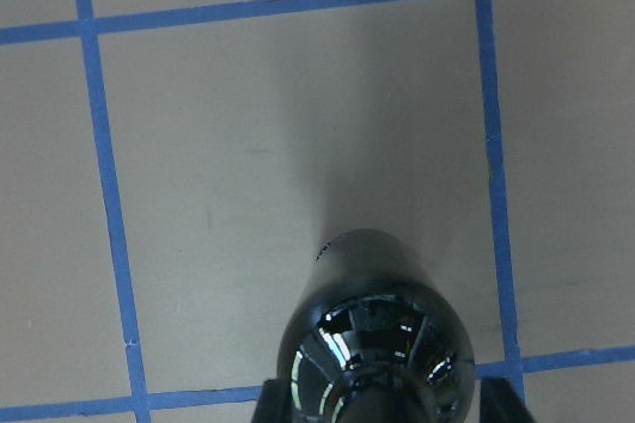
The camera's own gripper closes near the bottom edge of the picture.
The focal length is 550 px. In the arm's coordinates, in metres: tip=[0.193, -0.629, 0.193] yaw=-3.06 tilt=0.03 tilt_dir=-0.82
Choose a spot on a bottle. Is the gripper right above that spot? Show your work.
Bottle: pixel (373, 362)
Where the gripper would land: (384, 408)
Gap right in the image: about -0.002 m
Gap up in the image: about 0.005 m
Image right, in the arm's axes = (cos(yaw), sin(yaw)) = (cos(-3.06), sin(-3.06)) = (-0.997, -0.082)
Image up, in the arm's axes = (-sin(yaw), cos(yaw)) = (0.082, -0.997)
Move = gap right * image right + gap up * image up = -0.002 * (-0.997, -0.082) + 0.005 * (0.082, -0.997) = (0.002, -0.005) m
Target = tip + move = (0.193, -0.629) + (0.002, -0.005) = (0.195, -0.634) m
Distance to move = sqrt(0.002^2 + (-0.005)^2) = 0.005 m
Lined up (within 0.02 m)? 0.005 < 0.02, so yes
